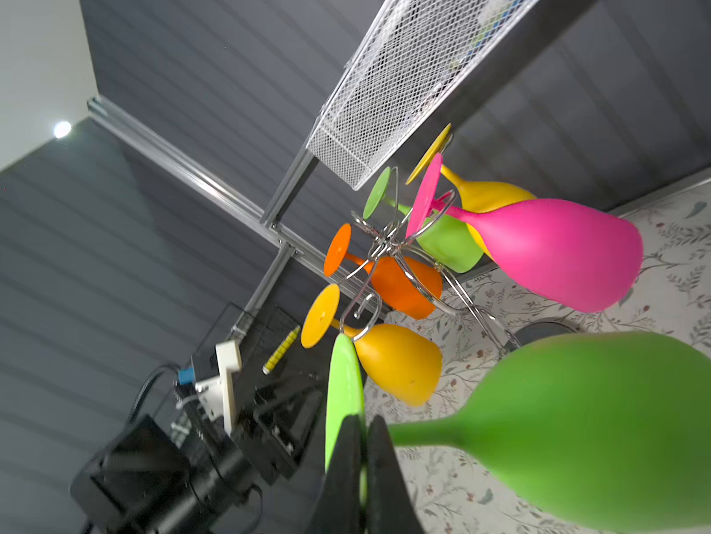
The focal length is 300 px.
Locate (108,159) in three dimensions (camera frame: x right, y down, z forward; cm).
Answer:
(-59.2, -24.3, 73.3)

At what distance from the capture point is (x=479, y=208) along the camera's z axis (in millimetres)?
322

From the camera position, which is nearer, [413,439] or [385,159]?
[413,439]

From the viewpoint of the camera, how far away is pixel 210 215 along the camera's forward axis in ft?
2.686

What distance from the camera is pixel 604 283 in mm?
228

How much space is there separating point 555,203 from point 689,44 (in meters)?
0.310

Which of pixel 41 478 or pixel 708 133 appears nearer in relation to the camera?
pixel 708 133

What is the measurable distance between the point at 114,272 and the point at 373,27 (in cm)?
68.9

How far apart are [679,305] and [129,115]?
110.3cm

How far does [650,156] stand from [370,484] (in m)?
0.600

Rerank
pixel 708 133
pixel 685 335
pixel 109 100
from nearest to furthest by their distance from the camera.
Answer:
pixel 685 335, pixel 708 133, pixel 109 100

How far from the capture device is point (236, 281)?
0.799 meters

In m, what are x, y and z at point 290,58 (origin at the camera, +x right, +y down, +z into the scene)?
(-0.109, -0.332, 0.504)

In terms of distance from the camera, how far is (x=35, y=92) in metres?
0.599

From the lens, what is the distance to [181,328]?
70.2 centimetres

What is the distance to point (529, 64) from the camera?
39.6cm

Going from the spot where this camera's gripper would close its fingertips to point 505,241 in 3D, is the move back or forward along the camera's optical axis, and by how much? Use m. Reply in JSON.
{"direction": "forward", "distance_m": 0.151}

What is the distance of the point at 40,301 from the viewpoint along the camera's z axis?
59.5 cm

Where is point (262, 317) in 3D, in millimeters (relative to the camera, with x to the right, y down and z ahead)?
(-244, 125, 801)

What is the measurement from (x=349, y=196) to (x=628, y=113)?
50.2cm

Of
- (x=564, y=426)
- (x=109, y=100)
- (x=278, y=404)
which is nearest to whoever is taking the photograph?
(x=564, y=426)

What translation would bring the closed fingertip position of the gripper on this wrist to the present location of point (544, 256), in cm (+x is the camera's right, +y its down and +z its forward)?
(14.9, -5.6, 13.8)

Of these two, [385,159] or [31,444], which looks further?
[31,444]

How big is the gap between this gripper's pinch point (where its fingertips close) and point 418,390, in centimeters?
29.9

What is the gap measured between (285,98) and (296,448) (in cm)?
54.3

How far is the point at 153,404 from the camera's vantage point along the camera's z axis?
635 millimetres

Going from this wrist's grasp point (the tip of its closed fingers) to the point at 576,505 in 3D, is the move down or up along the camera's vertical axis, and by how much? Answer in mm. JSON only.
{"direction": "down", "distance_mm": 17}
